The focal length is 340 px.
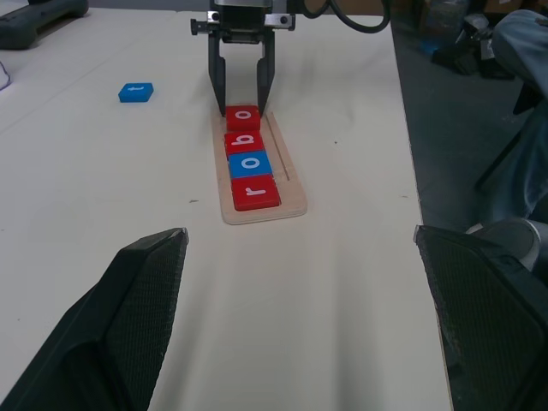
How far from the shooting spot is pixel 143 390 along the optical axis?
70 millimetres

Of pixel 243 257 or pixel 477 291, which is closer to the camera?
pixel 477 291

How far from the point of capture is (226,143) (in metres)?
0.31

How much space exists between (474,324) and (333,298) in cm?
13.4

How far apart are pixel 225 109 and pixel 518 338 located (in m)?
0.32

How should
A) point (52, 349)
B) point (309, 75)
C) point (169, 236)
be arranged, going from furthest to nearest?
point (309, 75), point (169, 236), point (52, 349)

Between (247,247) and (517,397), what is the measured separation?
0.18 meters

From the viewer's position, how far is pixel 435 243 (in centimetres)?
9.3

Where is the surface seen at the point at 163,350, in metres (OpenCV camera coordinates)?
(-0.028, 0.036, 0.082)

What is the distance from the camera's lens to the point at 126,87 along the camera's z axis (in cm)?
39.3

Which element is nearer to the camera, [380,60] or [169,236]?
[169,236]

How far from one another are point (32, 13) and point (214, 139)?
482 millimetres

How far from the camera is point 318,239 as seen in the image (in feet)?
0.78

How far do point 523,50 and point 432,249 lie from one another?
104.4 centimetres

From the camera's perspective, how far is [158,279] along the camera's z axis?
0.08 m

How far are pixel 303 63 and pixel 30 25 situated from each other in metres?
0.45

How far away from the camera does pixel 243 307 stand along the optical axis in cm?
20.1

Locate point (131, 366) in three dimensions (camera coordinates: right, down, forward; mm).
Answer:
(-29, 32, 65)

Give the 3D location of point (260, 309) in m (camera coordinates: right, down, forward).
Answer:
(-0.009, 0.063, 0.200)

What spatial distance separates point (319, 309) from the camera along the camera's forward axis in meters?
0.20

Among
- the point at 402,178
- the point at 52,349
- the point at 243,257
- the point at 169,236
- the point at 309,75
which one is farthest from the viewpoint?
the point at 309,75

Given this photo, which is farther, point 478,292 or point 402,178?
point 402,178

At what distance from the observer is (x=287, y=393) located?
16.7 centimetres
